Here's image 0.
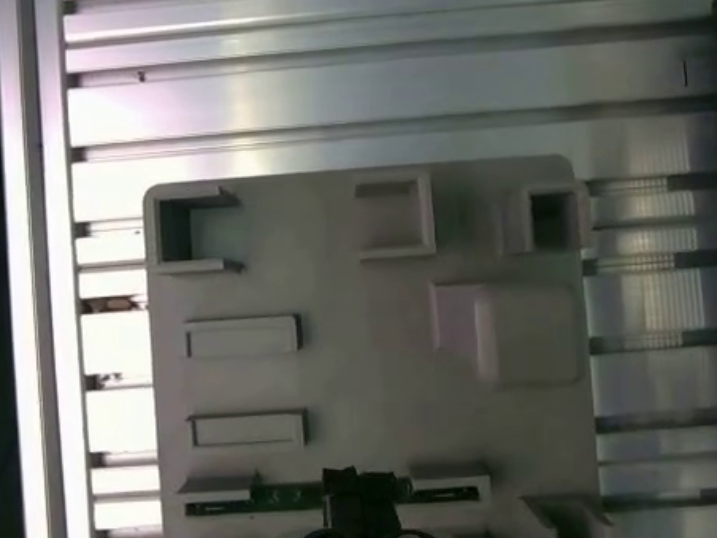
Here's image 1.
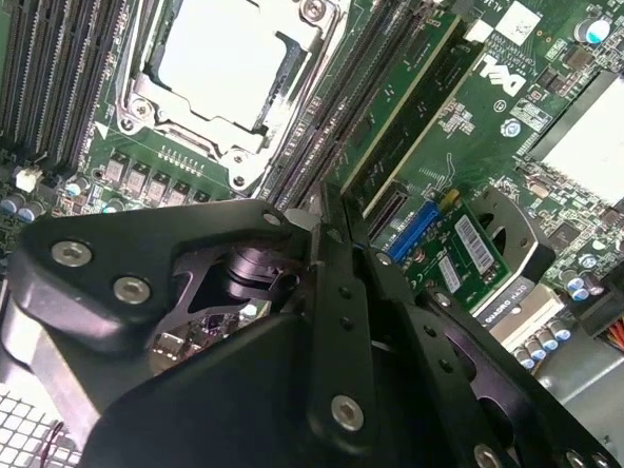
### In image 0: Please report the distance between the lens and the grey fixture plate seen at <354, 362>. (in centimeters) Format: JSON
{"estimate_cm": 31.3}

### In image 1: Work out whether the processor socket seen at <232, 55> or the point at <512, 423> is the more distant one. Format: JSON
{"estimate": "processor socket seen at <232, 55>"}

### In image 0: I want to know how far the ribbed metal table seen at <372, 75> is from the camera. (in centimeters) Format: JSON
{"estimate_cm": 32.5}

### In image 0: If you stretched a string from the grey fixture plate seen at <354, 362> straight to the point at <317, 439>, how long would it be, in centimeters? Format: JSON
{"estimate_cm": 4.2}

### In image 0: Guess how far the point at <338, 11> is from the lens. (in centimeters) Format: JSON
{"estimate_cm": 32.5}

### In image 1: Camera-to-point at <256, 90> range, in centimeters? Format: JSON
{"estimate_cm": 17.0}

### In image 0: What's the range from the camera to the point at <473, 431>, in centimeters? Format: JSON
{"estimate_cm": 31.6}

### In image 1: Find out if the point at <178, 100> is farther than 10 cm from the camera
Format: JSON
{"estimate": true}

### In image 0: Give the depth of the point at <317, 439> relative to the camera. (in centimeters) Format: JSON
{"estimate_cm": 31.2}

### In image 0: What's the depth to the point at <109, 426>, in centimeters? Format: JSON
{"estimate_cm": 31.8}

